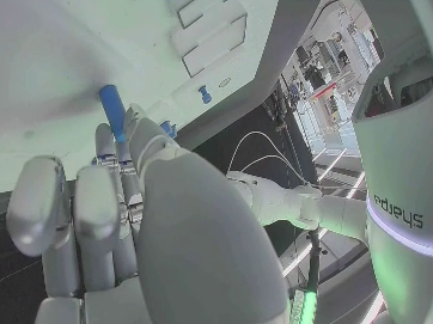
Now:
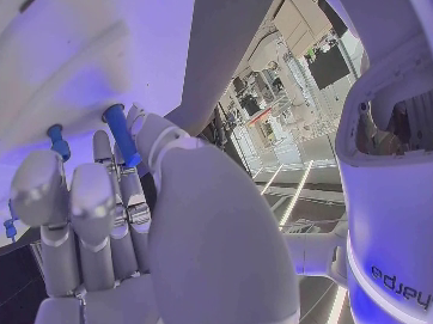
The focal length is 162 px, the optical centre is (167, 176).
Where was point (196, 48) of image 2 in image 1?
[266, 47]
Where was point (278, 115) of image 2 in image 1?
[343, 92]
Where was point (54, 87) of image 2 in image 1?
[209, 68]
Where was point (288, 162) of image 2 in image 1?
[352, 146]
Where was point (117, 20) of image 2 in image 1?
[237, 44]
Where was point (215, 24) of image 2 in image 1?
[276, 35]
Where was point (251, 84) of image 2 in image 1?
[316, 54]
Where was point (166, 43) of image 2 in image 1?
[252, 49]
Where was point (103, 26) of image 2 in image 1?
[232, 47]
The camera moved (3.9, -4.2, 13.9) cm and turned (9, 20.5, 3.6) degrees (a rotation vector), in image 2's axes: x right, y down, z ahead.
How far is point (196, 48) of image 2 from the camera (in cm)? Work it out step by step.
Same point in image 1: (266, 47)
Lens distortion: too large to triangulate
Depth by eye ≈ 13.5 cm
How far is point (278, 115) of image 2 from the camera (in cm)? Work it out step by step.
Same point in image 1: (343, 92)
Lens distortion: too large to triangulate
Depth by eye ≈ 267.8 cm
